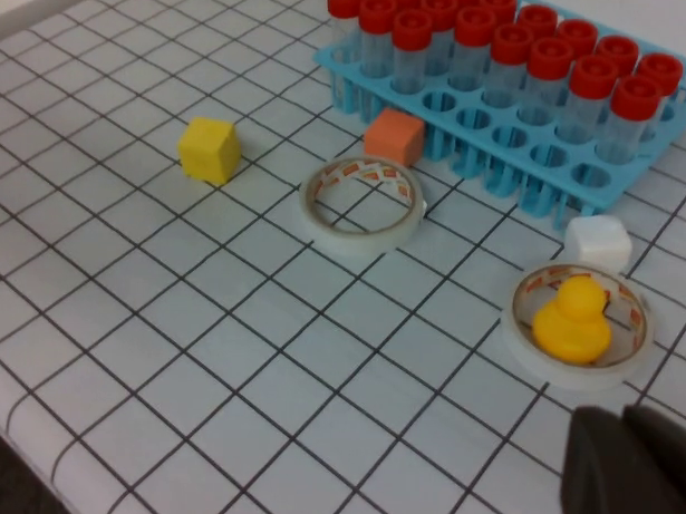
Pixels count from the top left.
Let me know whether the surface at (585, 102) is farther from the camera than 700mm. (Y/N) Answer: N
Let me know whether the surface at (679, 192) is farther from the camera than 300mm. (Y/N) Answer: Y
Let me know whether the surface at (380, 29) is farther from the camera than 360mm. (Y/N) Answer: Y
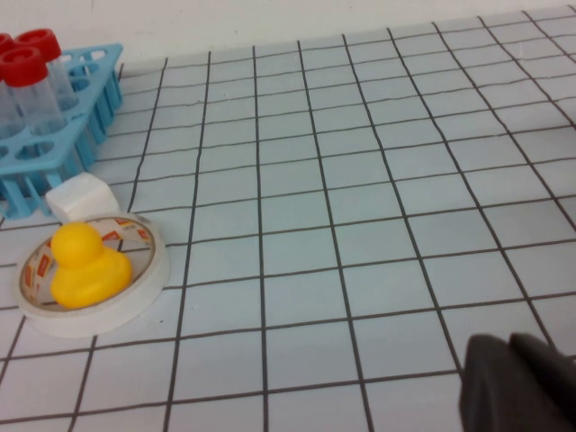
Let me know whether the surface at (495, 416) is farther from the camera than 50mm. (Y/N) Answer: Y
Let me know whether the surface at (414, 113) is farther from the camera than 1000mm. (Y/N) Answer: N
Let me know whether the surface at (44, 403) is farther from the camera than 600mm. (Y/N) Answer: N
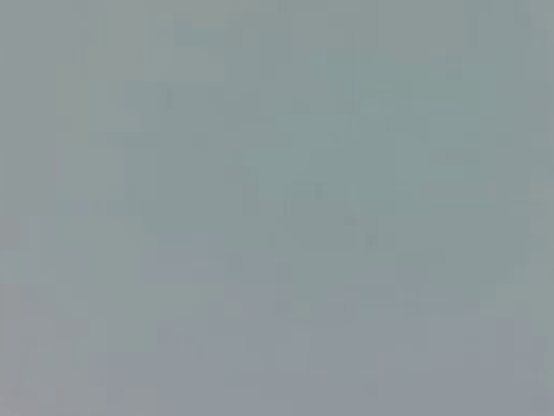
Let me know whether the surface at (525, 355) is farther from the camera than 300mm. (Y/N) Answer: Y
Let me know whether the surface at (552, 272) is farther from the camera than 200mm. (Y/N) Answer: Y
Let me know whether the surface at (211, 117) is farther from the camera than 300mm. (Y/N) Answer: Y
